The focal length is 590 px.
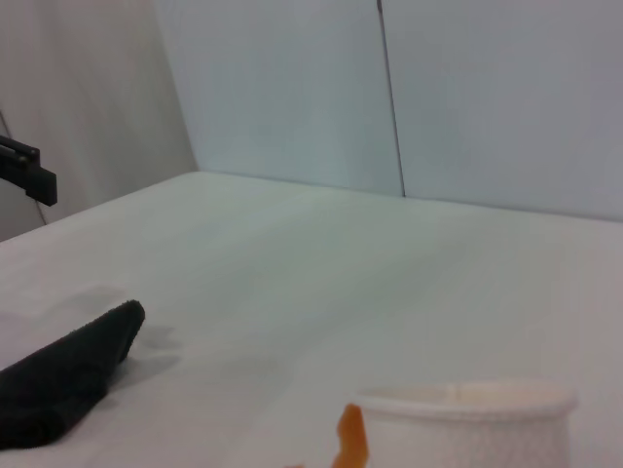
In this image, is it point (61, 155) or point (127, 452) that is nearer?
point (127, 452)

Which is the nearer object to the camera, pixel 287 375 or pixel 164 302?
pixel 287 375

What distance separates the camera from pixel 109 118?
1.29 m

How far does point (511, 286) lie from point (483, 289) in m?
0.02

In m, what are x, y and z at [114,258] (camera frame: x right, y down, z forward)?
(-0.201, 0.023, 0.585)

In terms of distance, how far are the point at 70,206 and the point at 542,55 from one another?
148.2 cm

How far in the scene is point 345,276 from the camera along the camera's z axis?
1.499 feet

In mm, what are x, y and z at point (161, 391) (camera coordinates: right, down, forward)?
(-94, 93, 355)

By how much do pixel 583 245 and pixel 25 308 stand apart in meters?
0.46

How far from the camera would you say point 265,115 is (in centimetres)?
69.9

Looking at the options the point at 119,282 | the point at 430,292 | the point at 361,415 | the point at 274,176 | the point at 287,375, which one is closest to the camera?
the point at 361,415

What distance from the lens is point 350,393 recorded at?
0.32m

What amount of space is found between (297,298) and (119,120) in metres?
0.96

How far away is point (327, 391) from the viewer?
325mm

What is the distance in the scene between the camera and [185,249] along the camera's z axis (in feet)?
1.89

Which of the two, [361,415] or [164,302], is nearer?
[361,415]

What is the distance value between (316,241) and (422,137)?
138mm

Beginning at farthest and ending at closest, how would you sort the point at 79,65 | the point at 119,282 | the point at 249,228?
the point at 79,65 → the point at 249,228 → the point at 119,282

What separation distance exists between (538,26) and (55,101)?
128.6 centimetres

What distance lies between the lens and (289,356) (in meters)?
0.36

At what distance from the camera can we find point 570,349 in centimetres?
32.6

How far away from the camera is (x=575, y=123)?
0.45m

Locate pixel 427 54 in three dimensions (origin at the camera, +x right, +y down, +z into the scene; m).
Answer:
(0.095, -0.157, 0.511)
